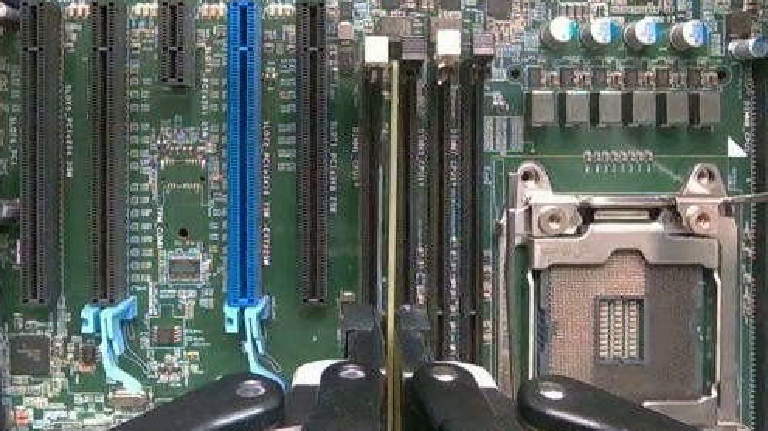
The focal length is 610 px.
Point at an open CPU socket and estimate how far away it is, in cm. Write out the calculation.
Pixel: (622, 307)
Opposite edges: (501, 301), (736, 303)
Apparent size = sqrt((736 - 501)^2 + (303 - 301)^2) = 235 px
Real size: about 7.6 cm
Depth = focal length * real size / apparent size = 610 * 7.6 / 235 = 19.7 cm
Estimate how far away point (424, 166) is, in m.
0.189
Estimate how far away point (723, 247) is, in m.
0.191
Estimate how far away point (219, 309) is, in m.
0.189
